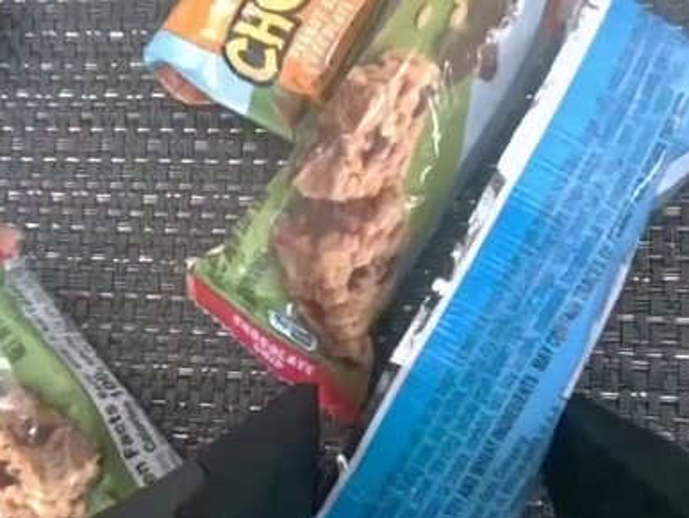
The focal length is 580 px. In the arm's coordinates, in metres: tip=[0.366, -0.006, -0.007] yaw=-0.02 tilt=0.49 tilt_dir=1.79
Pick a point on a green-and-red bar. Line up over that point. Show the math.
Green-and-red bar: at (345, 268)
Going straight down, the gripper lands at: (437, 418)
Gap right in the image ≈ -0.013 m
Gap up in the image ≈ 0.024 m
Image right, in the arm's axes = (cos(yaw), sin(yaw)) = (cos(-0.02), sin(-0.02)) = (1.000, -0.020)
Image up, in the arm's axes = (-sin(yaw), cos(yaw)) = (0.020, 1.000)
Move = gap right × image right + gap up × image up = -0.013 × (1.000, -0.020) + 0.024 × (0.020, 1.000) = (-0.013, 0.024) m
New position = tip + move = (0.366, -0.006) + (-0.013, 0.024) = (0.353, 0.018) m
Length of the move = √((-0.013)² + 0.024²) = 0.027 m
Lined up before moving (within 0.02 m)? 0.027 ≥ 0.02, so no
